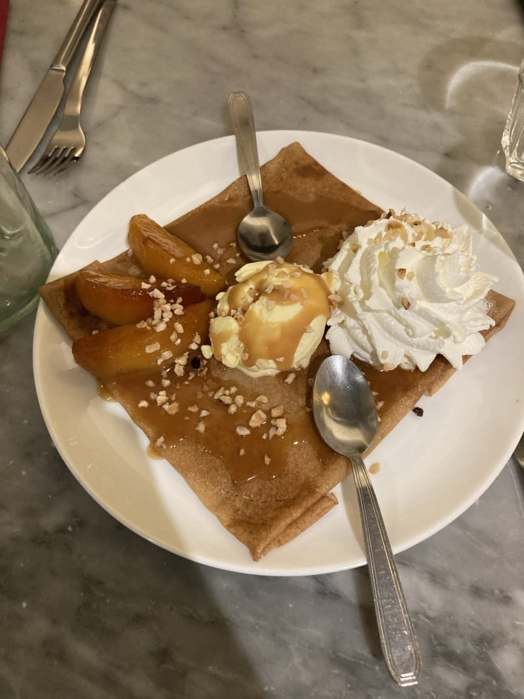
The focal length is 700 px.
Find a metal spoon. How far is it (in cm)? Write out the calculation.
Position in the image: (352, 441)
Edge pixels: (333, 355), (408, 685)
Apparent size = sqrt((408 - 333)^2 + (685 - 355)^2) = 338 px
True size ≈ 17.7 cm
Depth = focal length * true size / apparent size = 700 * 17.7 / 338 = 36.7 cm
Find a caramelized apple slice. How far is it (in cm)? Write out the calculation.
Position in the image: (141, 345)
Edge pixels: (78, 363), (208, 324)
Apparent size = sqrt((208 - 78)^2 + (363 - 324)^2) = 136 px
True size ≈ 7.6 cm
Depth = focal length * true size / apparent size = 700 * 7.6 / 136 = 39.1 cm
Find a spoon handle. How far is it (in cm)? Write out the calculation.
Position in the image: (386, 584)
Edge pixels: (357, 456), (407, 685)
Apparent size = sqrt((407 - 357)^2 + (685 - 456)^2) = 234 px
True size ≈ 11.4 cm
Depth = focal length * true size / apparent size = 700 * 11.4 / 234 = 34.1 cm
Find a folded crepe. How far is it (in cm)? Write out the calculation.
Position in the image: (219, 447)
Edge pixels: (253, 555), (281, 150)
Apparent size = sqrt((281 - 253)^2 + (555 - 150)^2) = 406 px
True size ≈ 22.8 cm
Depth = focal length * true size / apparent size = 700 * 22.8 / 406 = 39.3 cm
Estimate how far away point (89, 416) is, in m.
0.388
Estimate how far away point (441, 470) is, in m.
0.373
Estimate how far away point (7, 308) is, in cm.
43.1
